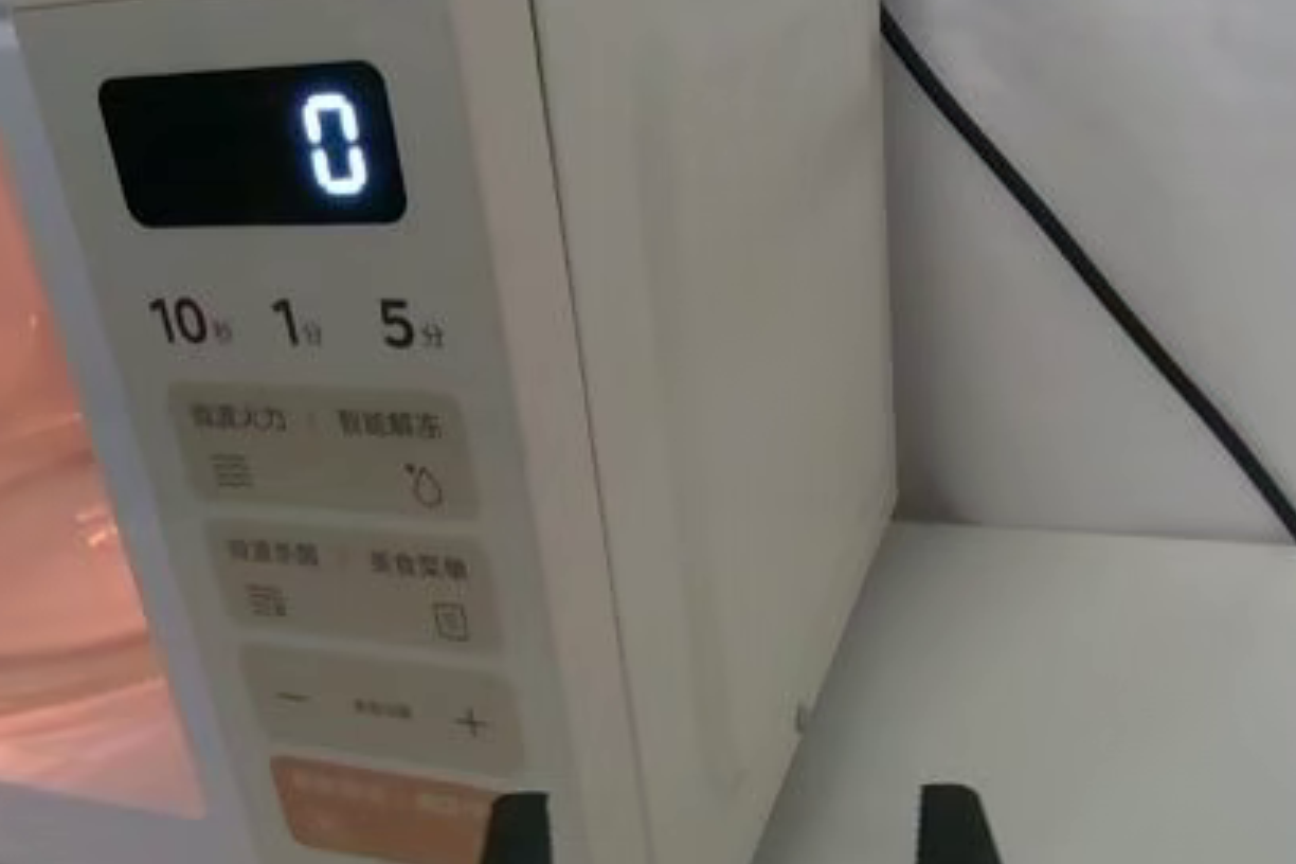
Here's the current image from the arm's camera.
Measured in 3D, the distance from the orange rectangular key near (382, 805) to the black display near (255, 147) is 13 cm.
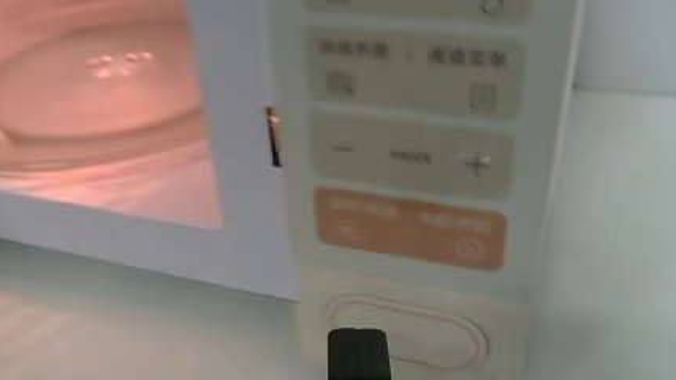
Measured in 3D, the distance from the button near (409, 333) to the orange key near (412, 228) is 5 cm.
